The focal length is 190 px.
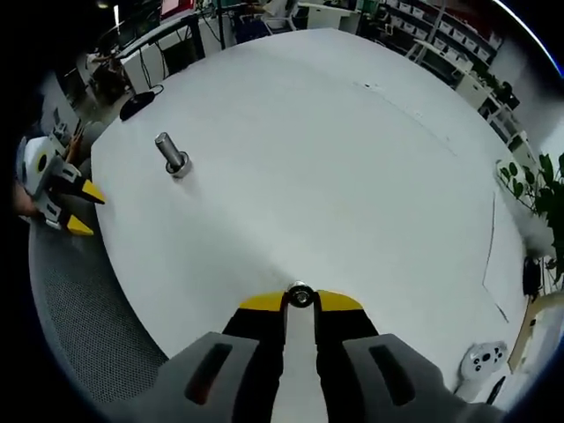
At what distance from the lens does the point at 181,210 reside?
203 millimetres

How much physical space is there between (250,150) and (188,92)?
0.885ft

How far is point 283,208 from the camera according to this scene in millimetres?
209

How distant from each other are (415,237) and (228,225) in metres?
0.230

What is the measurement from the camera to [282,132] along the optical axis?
0.838ft

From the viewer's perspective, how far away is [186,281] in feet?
0.562

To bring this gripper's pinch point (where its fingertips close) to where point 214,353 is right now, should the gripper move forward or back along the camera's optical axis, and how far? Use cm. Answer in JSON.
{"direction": "back", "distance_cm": 8.5}

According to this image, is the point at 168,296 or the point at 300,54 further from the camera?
the point at 300,54

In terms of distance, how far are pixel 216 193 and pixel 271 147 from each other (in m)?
0.096

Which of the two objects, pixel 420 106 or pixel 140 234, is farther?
pixel 420 106

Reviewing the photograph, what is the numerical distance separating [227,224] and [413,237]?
0.228m

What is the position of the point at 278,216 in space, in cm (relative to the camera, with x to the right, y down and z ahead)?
(-1.5, 0.6, 20.5)

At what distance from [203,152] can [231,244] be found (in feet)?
0.478

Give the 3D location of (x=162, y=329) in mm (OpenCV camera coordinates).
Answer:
(-152, 138, 145)

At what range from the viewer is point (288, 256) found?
18.9 cm

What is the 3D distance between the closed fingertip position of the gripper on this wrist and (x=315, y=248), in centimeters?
6.8

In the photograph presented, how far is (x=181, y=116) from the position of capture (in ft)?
0.900

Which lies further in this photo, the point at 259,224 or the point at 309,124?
the point at 309,124

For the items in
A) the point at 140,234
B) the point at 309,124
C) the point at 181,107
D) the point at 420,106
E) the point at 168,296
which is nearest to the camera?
the point at 168,296

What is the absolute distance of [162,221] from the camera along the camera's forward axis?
19.6cm

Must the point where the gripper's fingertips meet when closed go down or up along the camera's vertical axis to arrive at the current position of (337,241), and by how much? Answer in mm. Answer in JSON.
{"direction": "up", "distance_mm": 22}

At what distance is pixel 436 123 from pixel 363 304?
16.91 inches

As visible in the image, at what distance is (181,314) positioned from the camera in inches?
6.13

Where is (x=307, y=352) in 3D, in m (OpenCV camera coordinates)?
(0.015, 0.143, 0.149)

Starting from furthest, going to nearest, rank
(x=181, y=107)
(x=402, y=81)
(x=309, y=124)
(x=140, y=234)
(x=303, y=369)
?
1. (x=402, y=81)
2. (x=181, y=107)
3. (x=309, y=124)
4. (x=140, y=234)
5. (x=303, y=369)

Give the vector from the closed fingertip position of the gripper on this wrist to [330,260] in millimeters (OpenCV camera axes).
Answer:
(29, -4, 61)

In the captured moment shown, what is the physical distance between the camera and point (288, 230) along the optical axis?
20.0cm
